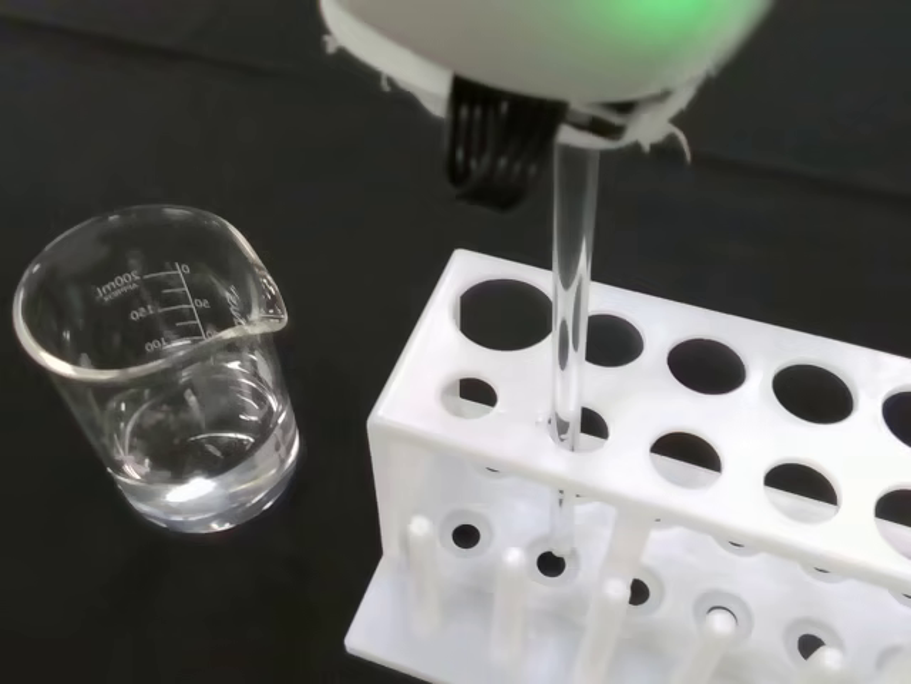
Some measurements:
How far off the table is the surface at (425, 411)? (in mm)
Roughly 88 mm.

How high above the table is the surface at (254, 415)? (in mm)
Roughly 35 mm.

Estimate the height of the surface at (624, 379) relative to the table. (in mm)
Roughly 88 mm.

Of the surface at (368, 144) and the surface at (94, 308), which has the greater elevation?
The surface at (94, 308).

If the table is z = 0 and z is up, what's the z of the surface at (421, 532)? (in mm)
Roughly 63 mm.

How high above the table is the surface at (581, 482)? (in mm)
Roughly 88 mm.

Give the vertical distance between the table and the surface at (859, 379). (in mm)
Roughly 87 mm.

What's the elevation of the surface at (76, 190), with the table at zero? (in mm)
Roughly 0 mm.

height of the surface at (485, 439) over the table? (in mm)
Roughly 88 mm.

